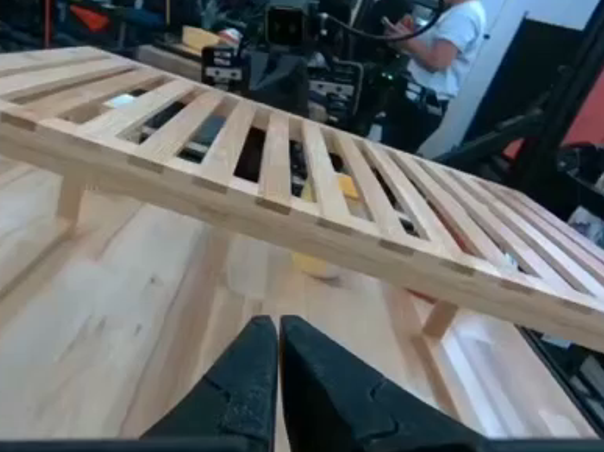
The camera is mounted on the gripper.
Operator: Tell me which of pixel 197,370 and pixel 206,197 is more distant from the lens.
[A] pixel 197,370
[B] pixel 206,197
Robot: A
Operator: Tell me how far into the scene pixel 44,127 sits, measured from the camera.
[A] 722 millimeters
[B] 376 millimeters
[C] 196 millimeters
[D] 102 millimeters
Robot: C
Operator: what depth is pixel 584,74 at
[A] 514 millimeters
[B] 356 millimeters
[C] 742 millimeters
[D] 1072 millimeters
Robot: C
Operator: Please estimate how far pixel 584,74 lies from pixel 361,337.
[A] 510 millimeters
[B] 1097 millimeters
[C] 5070 millimeters
[D] 2358 millimeters
Robot: A
Operator: How far is it from pixel 206,197 over to pixel 44,127?
[A] 72 millimeters
[B] 43 millimeters
Robot: A
Operator: What's nearer the camera in this picture, pixel 361,337 or pixel 202,362?
[A] pixel 202,362
[B] pixel 361,337
Robot: A
Operator: What's the camera depth reading for pixel 133,176?
[A] 204 millimeters
[B] 93 millimeters
Robot: A
